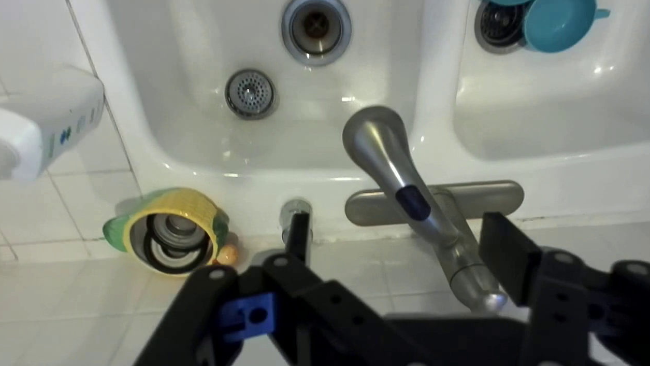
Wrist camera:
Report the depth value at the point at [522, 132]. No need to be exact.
about 597 mm

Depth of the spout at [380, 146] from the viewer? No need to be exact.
about 295 mm

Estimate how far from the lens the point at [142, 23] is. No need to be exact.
about 503 mm

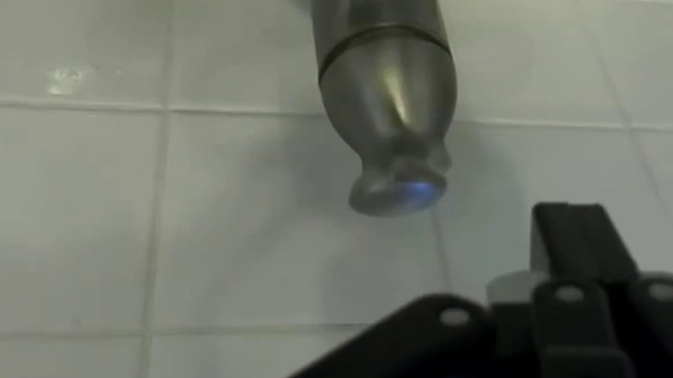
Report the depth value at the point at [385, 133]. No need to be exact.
about 275 mm

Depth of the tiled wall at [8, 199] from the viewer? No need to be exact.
about 325 mm

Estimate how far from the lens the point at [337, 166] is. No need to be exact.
about 359 mm

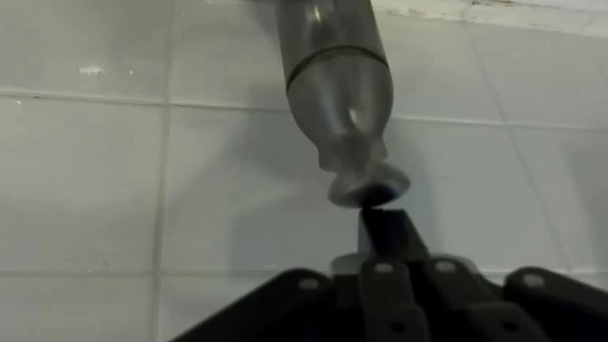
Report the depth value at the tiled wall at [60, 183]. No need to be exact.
about 269 mm

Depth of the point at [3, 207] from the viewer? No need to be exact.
about 254 mm

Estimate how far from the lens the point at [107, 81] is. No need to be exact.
about 317 mm

